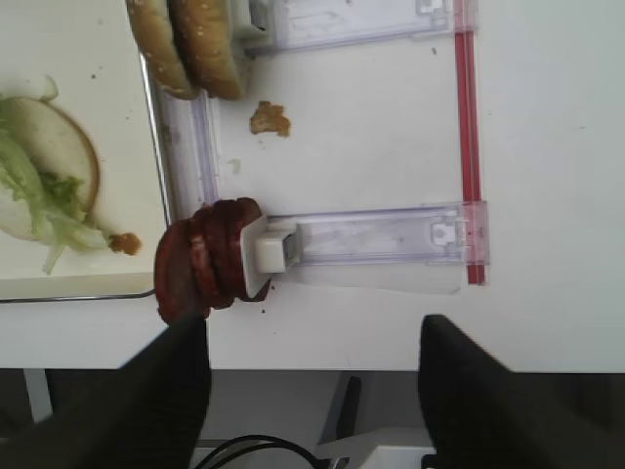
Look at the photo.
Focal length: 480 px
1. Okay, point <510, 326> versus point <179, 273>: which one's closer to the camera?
point <179, 273>
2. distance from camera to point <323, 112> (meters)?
0.291
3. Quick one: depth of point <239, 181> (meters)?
0.307
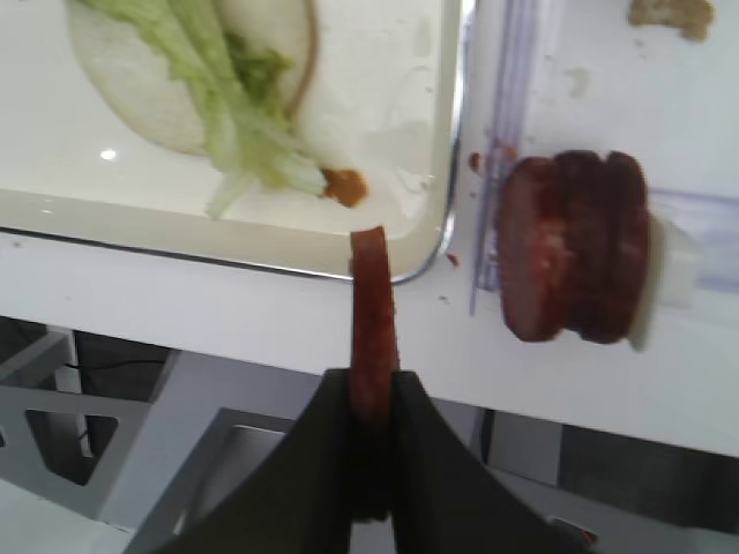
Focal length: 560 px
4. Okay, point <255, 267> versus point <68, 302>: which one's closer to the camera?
point <255, 267>
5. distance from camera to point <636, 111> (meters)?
0.198
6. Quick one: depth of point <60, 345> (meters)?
1.317
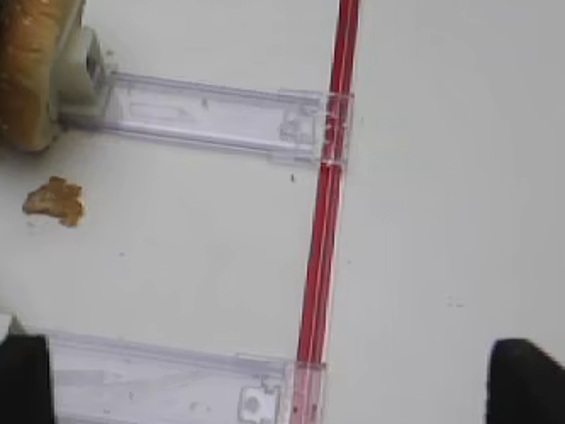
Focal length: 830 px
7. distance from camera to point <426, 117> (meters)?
0.398
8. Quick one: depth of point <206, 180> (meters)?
0.374
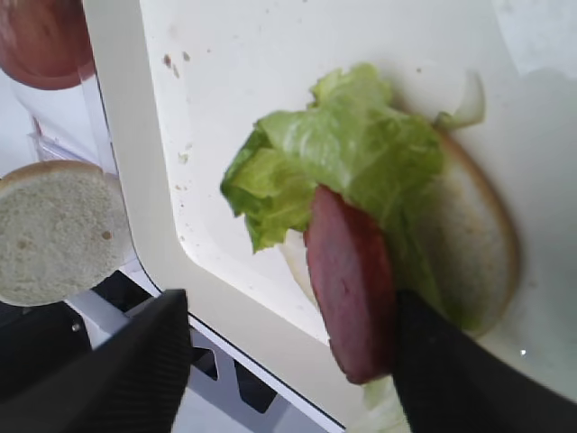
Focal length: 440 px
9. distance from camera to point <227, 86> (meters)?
0.188
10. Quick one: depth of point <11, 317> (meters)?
0.392
